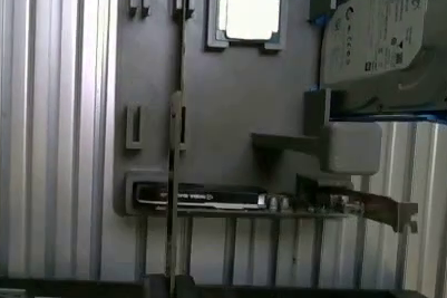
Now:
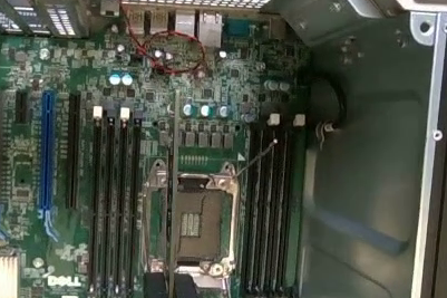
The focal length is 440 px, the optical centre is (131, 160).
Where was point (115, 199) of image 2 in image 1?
out of view
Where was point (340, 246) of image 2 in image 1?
out of view
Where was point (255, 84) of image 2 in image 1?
out of view
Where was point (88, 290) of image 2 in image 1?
out of view
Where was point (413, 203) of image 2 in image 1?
out of view
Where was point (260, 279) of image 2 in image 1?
out of view
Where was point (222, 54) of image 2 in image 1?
out of view
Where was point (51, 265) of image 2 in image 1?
out of view
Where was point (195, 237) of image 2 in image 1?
out of view
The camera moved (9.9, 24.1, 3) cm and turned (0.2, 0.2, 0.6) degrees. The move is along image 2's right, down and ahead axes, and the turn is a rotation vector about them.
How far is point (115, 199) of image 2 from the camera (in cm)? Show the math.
In image 1: out of view, so can't triangulate
Depth by eye: about 34.9 cm
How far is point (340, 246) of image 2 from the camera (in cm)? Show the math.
In image 1: out of view, so can't triangulate
Depth by eye: about 30.4 cm
